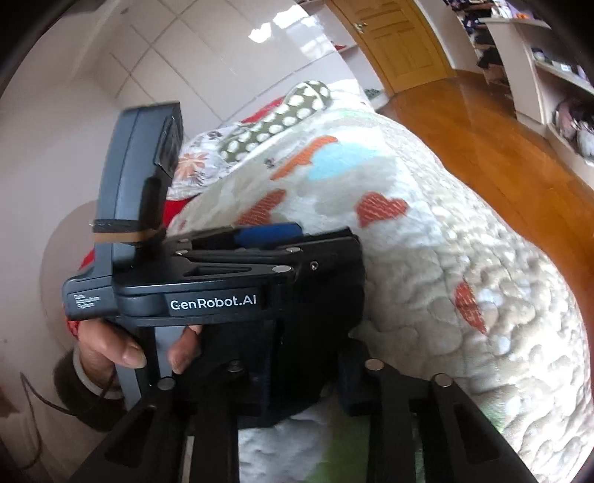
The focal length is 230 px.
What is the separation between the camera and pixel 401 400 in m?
0.060

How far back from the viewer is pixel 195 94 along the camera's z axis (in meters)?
1.605

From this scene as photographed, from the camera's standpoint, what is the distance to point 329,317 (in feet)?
0.319

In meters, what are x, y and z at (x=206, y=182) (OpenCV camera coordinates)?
(-0.332, -0.291, 0.746)

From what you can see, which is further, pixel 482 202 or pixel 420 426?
pixel 482 202

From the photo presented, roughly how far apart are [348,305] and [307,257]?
3.0 centimetres

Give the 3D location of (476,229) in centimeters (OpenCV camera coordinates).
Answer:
(13.7, -2.6, 13.7)

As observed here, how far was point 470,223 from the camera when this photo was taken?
0.468ft

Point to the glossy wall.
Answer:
(208,55)

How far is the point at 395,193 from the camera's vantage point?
0.608 ft

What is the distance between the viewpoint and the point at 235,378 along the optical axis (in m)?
0.075

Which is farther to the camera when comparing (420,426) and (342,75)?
(342,75)

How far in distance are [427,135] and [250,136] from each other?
1.210m

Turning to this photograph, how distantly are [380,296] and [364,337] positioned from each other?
1.04 inches

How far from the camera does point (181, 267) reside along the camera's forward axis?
0.263 feet

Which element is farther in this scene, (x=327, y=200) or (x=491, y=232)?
(x=327, y=200)

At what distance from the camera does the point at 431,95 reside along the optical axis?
59.07 inches

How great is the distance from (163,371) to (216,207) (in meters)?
0.439
